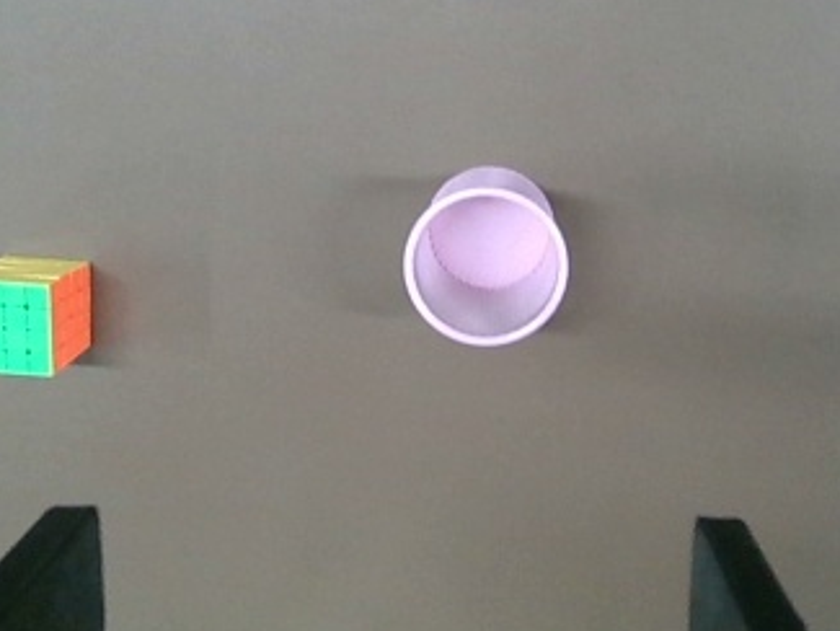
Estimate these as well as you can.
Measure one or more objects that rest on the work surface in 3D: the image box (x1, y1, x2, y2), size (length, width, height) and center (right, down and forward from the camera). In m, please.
purple cup: [403, 166, 569, 347]; [0.095, 0.092, 0.096]; [0.041, -0.040, 0.597] m

